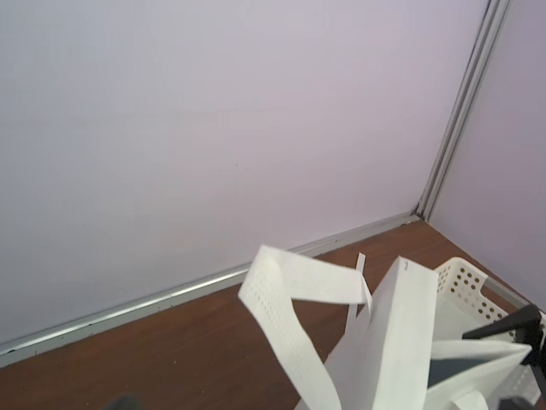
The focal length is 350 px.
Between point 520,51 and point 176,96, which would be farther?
point 520,51

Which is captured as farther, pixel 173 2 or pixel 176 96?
pixel 176 96

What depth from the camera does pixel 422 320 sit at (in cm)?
25.7

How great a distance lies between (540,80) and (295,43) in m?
0.45

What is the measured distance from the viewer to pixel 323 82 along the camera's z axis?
1.798ft

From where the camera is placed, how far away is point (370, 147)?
674 mm

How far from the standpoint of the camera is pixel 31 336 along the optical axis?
0.53m

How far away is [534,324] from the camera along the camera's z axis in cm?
32.5

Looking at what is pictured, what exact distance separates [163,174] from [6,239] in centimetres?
19.1

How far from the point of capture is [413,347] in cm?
24.0

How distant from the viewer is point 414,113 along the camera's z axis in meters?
0.68

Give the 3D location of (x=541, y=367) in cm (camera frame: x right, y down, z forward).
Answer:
(27.1, 15.2, 32.8)

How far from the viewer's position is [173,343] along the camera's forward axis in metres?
0.54

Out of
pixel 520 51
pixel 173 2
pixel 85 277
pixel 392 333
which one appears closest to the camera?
pixel 392 333

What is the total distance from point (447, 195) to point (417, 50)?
346 mm

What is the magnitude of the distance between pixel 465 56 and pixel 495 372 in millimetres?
597

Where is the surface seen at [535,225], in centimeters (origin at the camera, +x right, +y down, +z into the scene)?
(51.7, 3.7, 63.2)

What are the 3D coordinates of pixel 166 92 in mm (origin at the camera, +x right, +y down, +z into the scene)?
(-130, -133, 462)

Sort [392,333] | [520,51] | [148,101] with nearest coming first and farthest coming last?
[392,333] < [148,101] < [520,51]

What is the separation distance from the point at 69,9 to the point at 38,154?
0.513ft

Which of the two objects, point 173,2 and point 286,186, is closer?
point 173,2

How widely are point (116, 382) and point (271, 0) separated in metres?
0.50

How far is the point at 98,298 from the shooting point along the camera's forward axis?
0.57 meters
